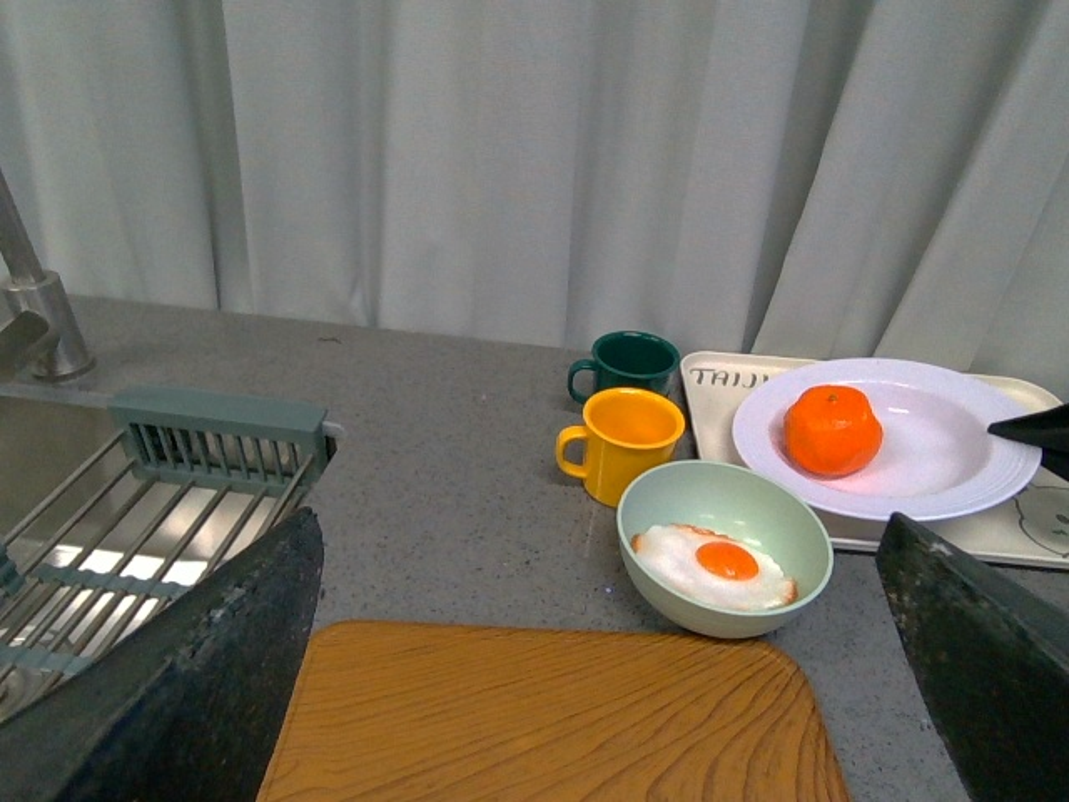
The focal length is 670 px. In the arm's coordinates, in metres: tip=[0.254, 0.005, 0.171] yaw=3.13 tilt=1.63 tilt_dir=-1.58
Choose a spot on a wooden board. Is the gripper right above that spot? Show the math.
Wooden board: at (406, 710)
Spot straight below the gripper: below the image
Offset right in the image ≈ -0.071 m
Offset up in the image ≈ 0.159 m
Image right, in the arm's axes = (cos(yaw), sin(yaw)) = (cos(3.13), sin(3.13)) = (-1.000, 0.012)
Image up, in the arm's axes = (-sin(yaw), cos(yaw)) = (-0.012, -1.000)
Move = offset right × image right + offset up × image up = -0.071 × (-1.000, 0.012) + 0.159 × (-0.012, -1.000) = (0.069, -0.160) m
Goal = tip + move = (0.254, 0.005) + (0.069, -0.160) = (0.323, -0.155) m
Distance to move = √(0.069² + (-0.160)²) = 0.174 m
Lined up (within 0.02 m)? 0.174 ≥ 0.02, so no
